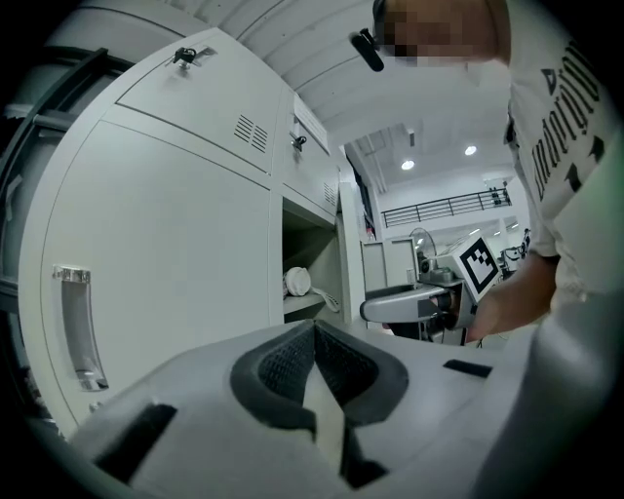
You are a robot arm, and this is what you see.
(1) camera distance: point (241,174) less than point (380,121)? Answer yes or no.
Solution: Yes.
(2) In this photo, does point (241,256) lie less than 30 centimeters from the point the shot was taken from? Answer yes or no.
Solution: Yes.
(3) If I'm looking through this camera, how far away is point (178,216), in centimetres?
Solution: It's about 12.3 centimeters away.
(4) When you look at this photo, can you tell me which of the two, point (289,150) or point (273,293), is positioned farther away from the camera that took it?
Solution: Point (289,150) is deeper.
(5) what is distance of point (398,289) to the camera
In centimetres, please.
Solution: Looks like 20.1 centimeters.
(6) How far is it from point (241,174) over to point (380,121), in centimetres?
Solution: 169.5 centimeters or so.
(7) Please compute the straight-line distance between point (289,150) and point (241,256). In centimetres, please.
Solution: Close to 27.4 centimeters.
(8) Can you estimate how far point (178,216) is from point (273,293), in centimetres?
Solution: Somewhere around 16.1 centimeters.
